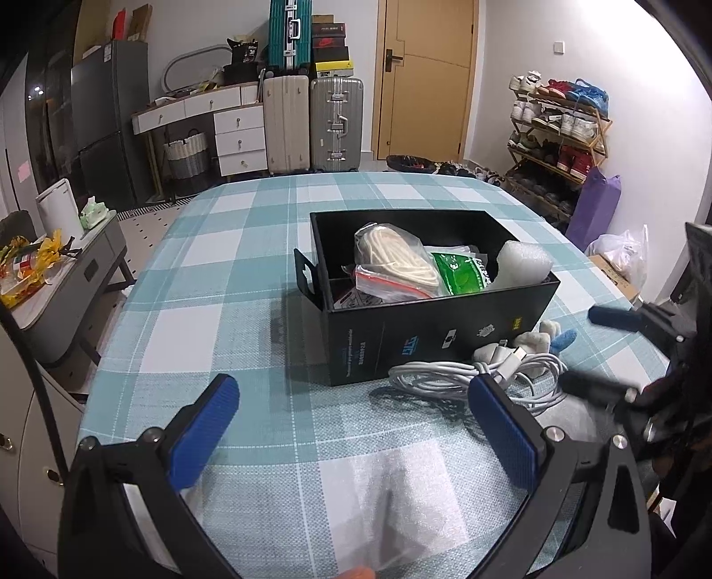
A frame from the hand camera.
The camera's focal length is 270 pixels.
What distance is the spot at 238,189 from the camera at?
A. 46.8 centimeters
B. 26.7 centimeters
A
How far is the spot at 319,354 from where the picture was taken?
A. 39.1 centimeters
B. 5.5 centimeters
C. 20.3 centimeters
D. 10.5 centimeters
C
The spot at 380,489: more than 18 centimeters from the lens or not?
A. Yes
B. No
B
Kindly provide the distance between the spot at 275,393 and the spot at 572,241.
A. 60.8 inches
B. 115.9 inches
A
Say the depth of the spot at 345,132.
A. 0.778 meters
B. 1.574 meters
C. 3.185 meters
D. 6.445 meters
B
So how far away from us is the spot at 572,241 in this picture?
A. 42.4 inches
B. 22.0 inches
A
